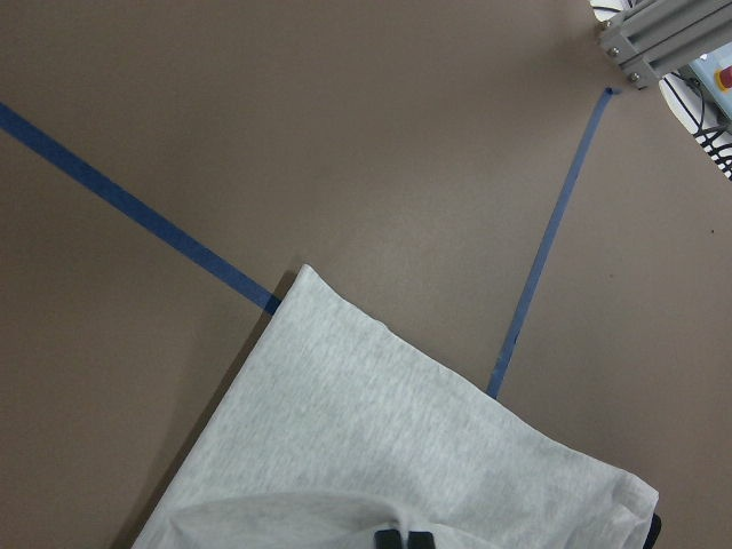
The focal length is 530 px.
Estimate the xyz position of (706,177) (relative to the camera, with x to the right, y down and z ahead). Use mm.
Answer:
(348, -102, 543)

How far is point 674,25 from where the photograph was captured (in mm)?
440

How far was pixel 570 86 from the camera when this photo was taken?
45.9 cm

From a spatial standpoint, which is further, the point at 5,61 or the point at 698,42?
the point at 698,42

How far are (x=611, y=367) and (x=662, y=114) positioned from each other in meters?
0.271

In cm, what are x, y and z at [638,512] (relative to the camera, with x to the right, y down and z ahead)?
(19.6, 16.9, 38.1)

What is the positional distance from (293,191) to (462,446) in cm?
18.8

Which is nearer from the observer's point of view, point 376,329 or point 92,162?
point 92,162

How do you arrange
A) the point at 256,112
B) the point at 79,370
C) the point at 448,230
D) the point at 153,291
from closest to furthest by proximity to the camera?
the point at 79,370, the point at 153,291, the point at 256,112, the point at 448,230

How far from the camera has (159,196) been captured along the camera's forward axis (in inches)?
10.82

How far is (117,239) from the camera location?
0.261 meters

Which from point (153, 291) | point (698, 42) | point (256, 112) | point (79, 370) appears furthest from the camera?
point (698, 42)

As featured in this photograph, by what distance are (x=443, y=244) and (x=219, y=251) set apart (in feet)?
0.497

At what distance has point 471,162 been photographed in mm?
386

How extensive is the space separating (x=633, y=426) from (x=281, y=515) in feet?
0.974

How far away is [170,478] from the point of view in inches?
10.05

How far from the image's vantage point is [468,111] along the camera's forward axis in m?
0.394

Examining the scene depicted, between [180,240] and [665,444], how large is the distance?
0.409m

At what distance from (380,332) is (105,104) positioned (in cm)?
19.3

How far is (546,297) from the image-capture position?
39.9 cm

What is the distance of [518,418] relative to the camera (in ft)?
1.180

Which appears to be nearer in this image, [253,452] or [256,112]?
[253,452]

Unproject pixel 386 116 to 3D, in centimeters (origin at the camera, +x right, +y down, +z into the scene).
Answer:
(1.3, -10.8, 35.5)
